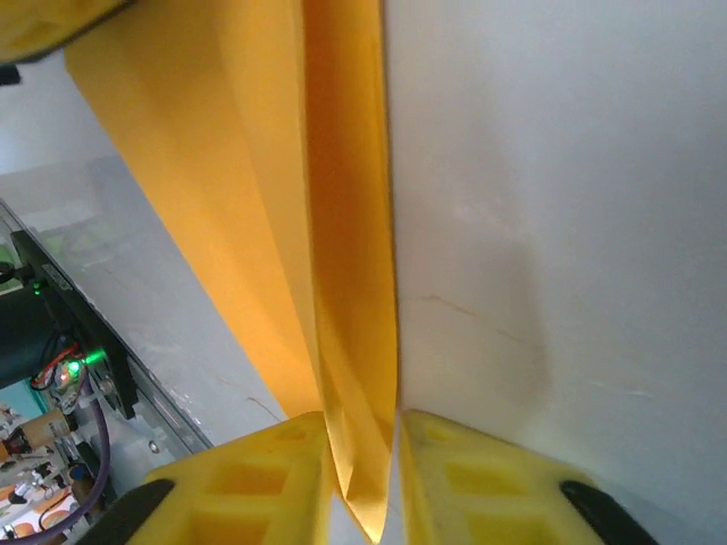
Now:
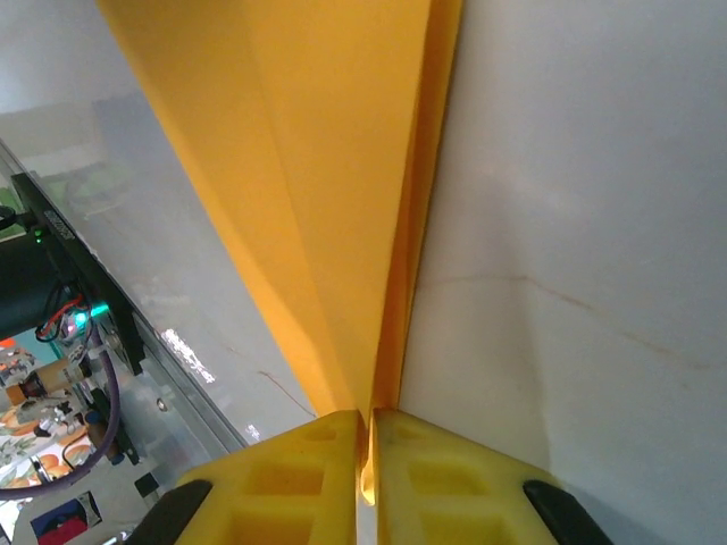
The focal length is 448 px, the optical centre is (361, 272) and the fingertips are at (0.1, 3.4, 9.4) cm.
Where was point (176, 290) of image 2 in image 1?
[174, 332]
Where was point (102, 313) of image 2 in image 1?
[98, 359]
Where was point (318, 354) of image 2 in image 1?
[300, 373]
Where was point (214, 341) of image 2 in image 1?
[207, 375]
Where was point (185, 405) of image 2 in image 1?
[178, 446]
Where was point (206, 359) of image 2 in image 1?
[198, 393]
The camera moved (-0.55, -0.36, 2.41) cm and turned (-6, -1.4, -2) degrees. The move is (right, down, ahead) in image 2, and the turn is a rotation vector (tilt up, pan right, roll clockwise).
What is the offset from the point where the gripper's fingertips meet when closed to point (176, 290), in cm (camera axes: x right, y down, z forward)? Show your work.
Same point in image 1: (174, 332)
Lens distortion: small, but the point shifts too little to triangulate reliably
Estimated depth ≈ 17.2 cm
Right of the camera = (x - centre x) × depth / focal length = (176 - 361) × 17.2 / 448 = -7.1 cm
Down from the camera = (y - centre y) × depth / focal length = (290 - 272) × 17.2 / 448 = 0.7 cm
Offset = (right, down, depth) - fingertips = (-7.1, 0.7, 17.2) - (0.1, 3.4, 9.4) = (-7.2, -2.7, 7.8) cm
Between the fingers? no
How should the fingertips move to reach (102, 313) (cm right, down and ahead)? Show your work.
Same point in image 1: (98, 359)
Lens distortion: small
With the camera's turn undone = (98, 359) rotated by (6, 1.4, 2) degrees = (114, 302)
Disparity in x = 114 - 102 = 12 px
Pixels from centre = 114 - 361 = -247 px
Depth = (focal length × move right - pixels from centre × move ahead) / disparity = (448 × (-0.55) - (-247) × 2.41) / 12 = (-246.4 - (-595.27)) / 12 = 348.87 / 12 = 29.1 cm
Right of the camera ≈ -17.0 cm
Down from the camera ≈ 2.7 cm
Offset = (right, down, depth) - fingertips = (-17.0, 2.7, 29.1) - (0.1, 3.4, 9.4) = (-17.1, -0.7, 19.7) cm
Between the fingers? no
